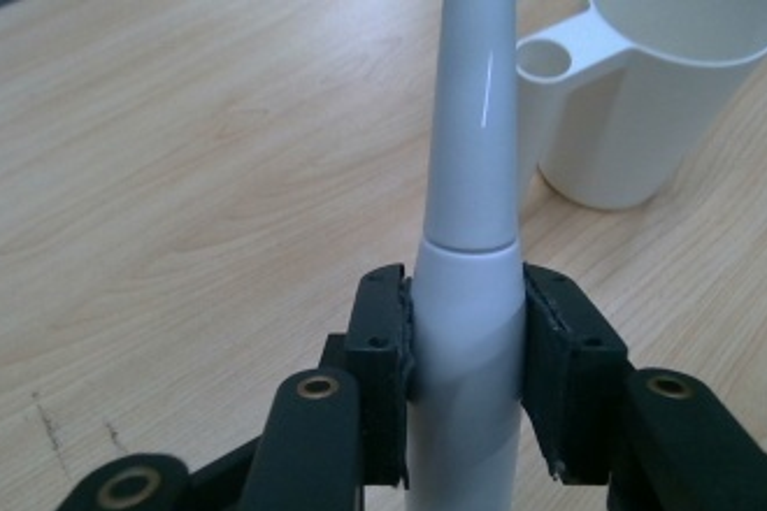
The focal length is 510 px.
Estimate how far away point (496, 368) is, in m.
0.092
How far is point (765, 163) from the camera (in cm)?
27.8
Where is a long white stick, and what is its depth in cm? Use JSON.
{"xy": [468, 291], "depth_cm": 8.8}
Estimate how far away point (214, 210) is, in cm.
26.0
